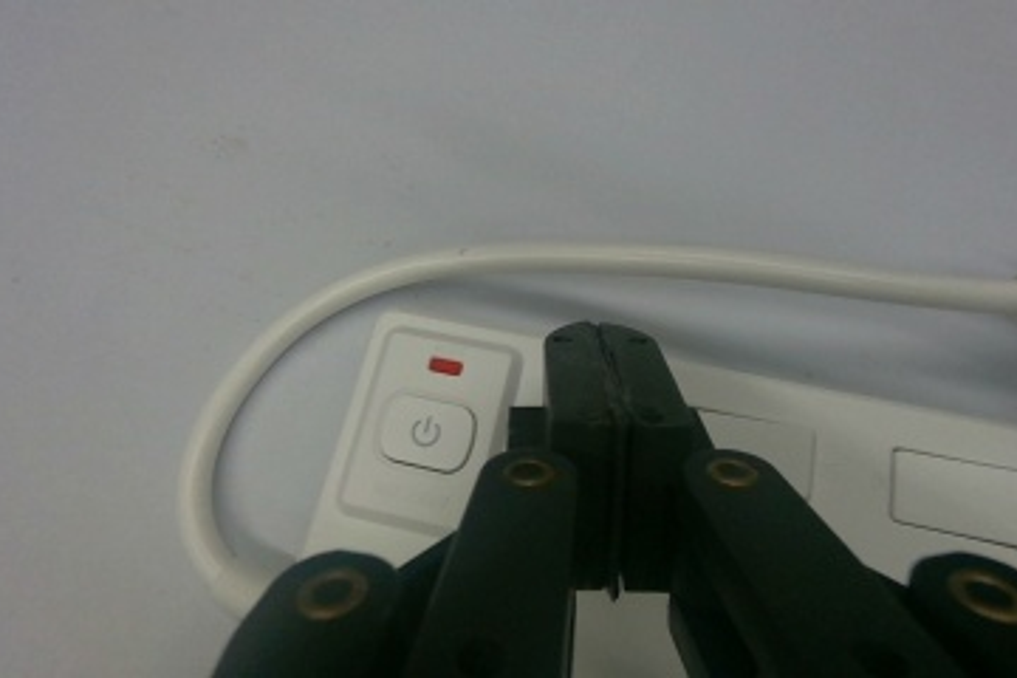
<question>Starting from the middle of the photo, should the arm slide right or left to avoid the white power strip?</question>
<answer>left</answer>
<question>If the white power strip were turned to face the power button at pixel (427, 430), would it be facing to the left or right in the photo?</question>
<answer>left</answer>
